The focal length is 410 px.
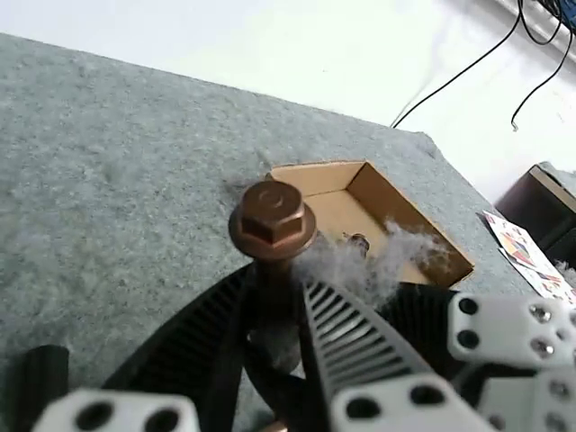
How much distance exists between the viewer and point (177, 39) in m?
0.499

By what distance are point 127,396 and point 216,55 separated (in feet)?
1.723

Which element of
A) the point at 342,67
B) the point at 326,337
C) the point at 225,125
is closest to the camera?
the point at 326,337

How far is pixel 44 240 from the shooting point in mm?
242

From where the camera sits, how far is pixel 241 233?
104 millimetres

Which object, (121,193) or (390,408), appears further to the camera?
(121,193)

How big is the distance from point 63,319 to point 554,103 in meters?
1.210

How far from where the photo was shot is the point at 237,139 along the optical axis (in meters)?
0.440

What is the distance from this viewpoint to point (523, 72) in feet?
2.915

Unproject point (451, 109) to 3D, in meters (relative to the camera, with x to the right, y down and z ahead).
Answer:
(0.351, -0.231, 0.871)

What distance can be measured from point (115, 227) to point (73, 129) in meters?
0.105

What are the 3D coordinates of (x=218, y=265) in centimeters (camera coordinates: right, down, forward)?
(-5.0, 3.5, 29.5)

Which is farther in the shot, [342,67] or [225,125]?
[342,67]

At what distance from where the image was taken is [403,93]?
76.0 cm

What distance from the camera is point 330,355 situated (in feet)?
0.304

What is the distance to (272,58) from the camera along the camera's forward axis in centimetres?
58.1

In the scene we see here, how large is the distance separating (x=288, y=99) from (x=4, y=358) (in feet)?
1.771

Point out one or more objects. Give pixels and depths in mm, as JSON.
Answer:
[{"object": "copper bolt", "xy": [273, 221], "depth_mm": 98}]
